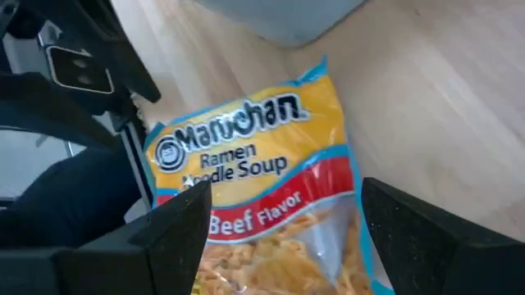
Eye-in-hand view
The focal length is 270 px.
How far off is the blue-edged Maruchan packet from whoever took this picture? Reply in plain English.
About 0.129 metres.
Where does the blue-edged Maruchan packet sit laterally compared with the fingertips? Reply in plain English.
Close to 0.012 metres left.
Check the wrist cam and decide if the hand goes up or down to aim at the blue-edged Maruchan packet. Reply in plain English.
Up from the camera's view.
